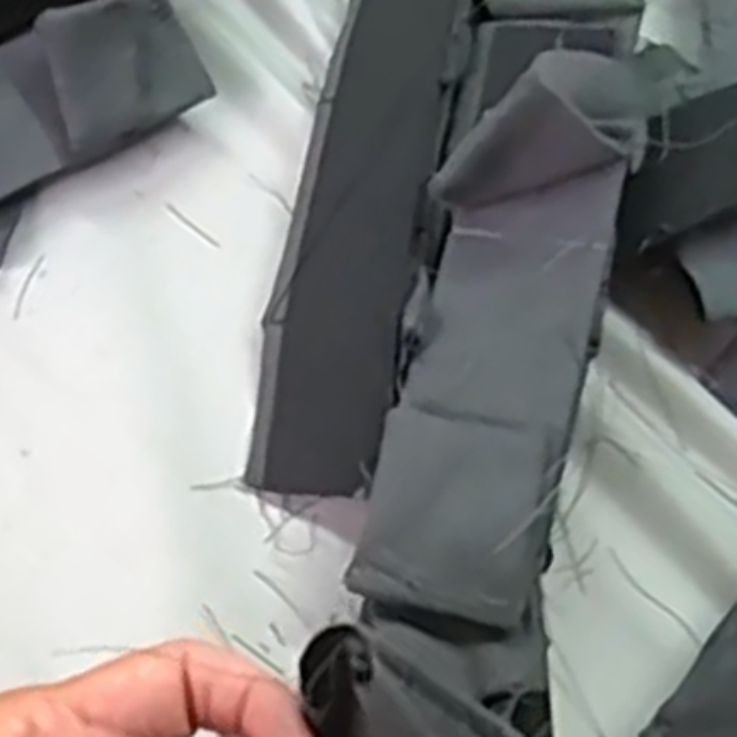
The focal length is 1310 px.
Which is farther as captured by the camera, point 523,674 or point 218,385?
point 218,385

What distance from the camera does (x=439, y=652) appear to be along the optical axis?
0.342 metres

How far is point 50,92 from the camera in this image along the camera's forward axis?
414 millimetres

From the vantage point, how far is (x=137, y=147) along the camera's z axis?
43.0cm

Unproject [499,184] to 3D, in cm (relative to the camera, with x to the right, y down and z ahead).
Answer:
(3.7, -5.3, 37.9)

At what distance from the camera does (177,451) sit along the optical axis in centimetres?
38.7

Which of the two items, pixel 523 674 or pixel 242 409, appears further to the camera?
pixel 242 409

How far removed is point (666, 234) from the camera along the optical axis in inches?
15.75

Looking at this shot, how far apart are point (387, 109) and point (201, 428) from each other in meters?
0.114

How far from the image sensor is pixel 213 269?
0.418m

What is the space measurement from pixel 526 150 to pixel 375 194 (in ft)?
0.164

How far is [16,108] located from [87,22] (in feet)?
0.118

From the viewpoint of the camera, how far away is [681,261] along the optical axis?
1.332 ft

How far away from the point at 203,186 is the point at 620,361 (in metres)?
0.146

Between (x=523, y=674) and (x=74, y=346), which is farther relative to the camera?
(x=74, y=346)

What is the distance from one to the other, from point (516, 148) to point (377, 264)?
53 mm

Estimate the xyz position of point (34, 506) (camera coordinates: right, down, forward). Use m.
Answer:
(-0.097, 0.040, 0.377)

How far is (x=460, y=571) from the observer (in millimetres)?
342

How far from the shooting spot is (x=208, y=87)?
433 millimetres

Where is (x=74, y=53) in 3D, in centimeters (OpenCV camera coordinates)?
(-9.2, -9.9, 40.6)
